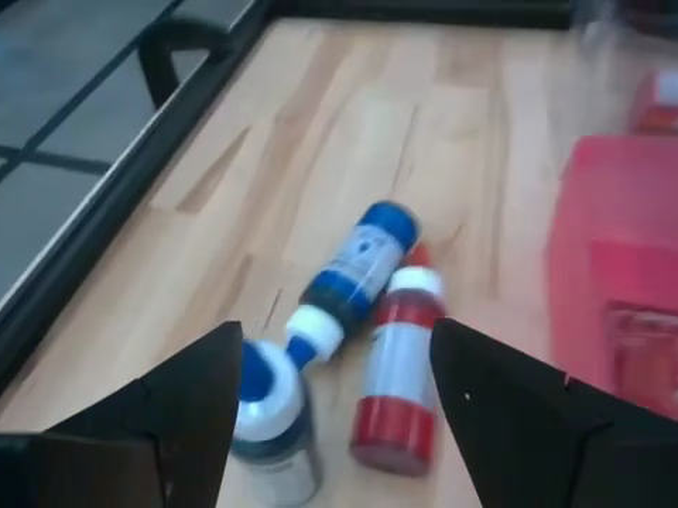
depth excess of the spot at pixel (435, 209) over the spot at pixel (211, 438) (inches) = 9.2
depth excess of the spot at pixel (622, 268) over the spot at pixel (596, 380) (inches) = 1.9
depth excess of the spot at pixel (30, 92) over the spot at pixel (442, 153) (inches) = 73.3
